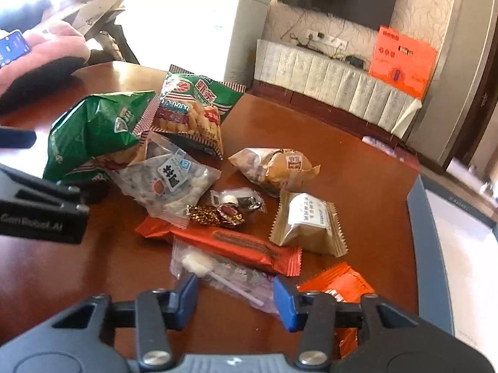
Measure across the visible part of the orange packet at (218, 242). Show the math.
Physical size ≈ 12.4 cm
Edges: (141, 223), (300, 264)
Apparent size = √((300 − 141)² + (264 − 223)²) = 164 px
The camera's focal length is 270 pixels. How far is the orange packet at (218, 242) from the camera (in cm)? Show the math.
Depth = focal length × physical size ÷ apparent size = 270 × 12.4 ÷ 164 = 20.4 cm
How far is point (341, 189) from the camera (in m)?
0.30
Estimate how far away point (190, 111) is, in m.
0.27
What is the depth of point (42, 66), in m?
0.36
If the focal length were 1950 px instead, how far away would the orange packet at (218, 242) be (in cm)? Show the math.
Depth = focal length × physical size ÷ apparent size = 1950 × 12.4 ÷ 164 = 147.4 cm
